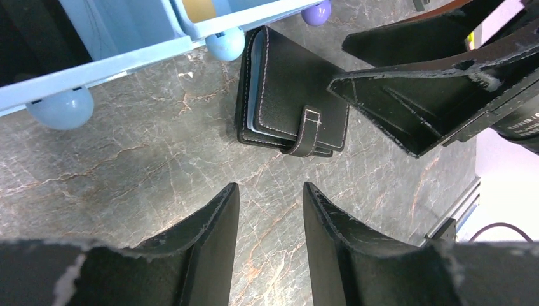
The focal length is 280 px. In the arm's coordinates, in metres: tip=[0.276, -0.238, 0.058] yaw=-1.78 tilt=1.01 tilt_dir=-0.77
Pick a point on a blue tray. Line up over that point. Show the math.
Blue tray: pixel (114, 60)
Where the gripper would land: (224, 177)
Offset right in the picture: about -0.078 m
Offset up in the picture: about 0.050 m
Picture right, in the arm's axes = (cos(yaw), sin(yaw)) = (cos(-1.78), sin(-1.78)) = (-0.208, -0.978)
Picture up, in the arm's axes = (-sin(yaw), cos(yaw)) = (0.978, -0.208)
Move = offset right * picture right + offset up * picture up = -0.078 * (-0.208, -0.978) + 0.050 * (0.978, -0.208) = (0.065, 0.066) m
New position = tip + move = (0.276, -0.238) + (0.065, 0.066) = (0.341, -0.172) m
Distance to move = sqrt(0.065^2 + 0.066^2) = 0.093 m
Already lined up (within 0.02 m)? 0.093 >= 0.02, so no
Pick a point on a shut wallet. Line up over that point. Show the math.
Shut wallet: pixel (292, 105)
Where the gripper would land: (224, 177)
Offset right in the picture: about 0.039 m
Offset up in the picture: about 0.048 m
Picture right, in the arm's axes = (cos(yaw), sin(yaw)) = (cos(-1.78), sin(-1.78)) = (-0.208, -0.978)
Picture up, in the arm's axes = (-sin(yaw), cos(yaw)) = (0.978, -0.208)
Move = offset right * picture right + offset up * picture up = 0.039 * (-0.208, -0.978) + 0.048 * (0.978, -0.208) = (0.039, -0.048) m
New position = tip + move = (0.276, -0.238) + (0.039, -0.048) = (0.315, -0.286) m
Distance to move = sqrt(0.039^2 + (-0.048)^2) = 0.062 m
Already lined up (within 0.02 m)? 0.062 >= 0.02, so no
